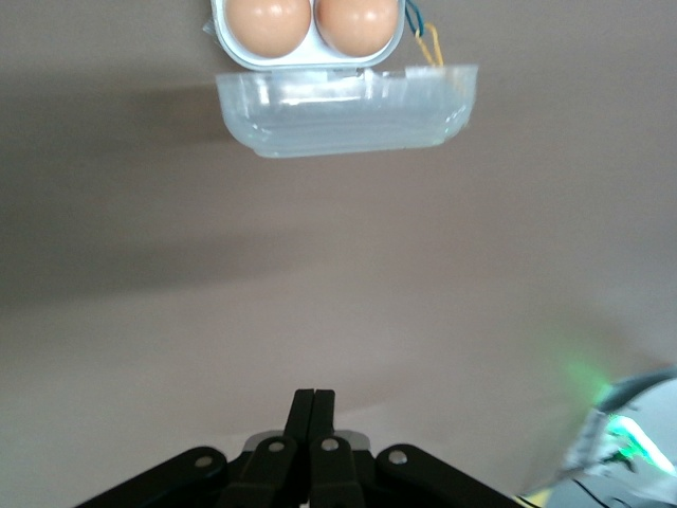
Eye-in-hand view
[request] What depth does the camera see point (478, 303) at?
A) 0.416 metres
B) 0.198 metres
[reply] A
[request] Is point (223, 473) further away from the camera than point (626, 274)?
A) No
B) Yes
[reply] A
[request] Estimate the distance between the camera and point (131, 453).
A) 0.404 metres
B) 0.086 metres
C) 0.874 metres
D) 0.187 metres
[reply] A
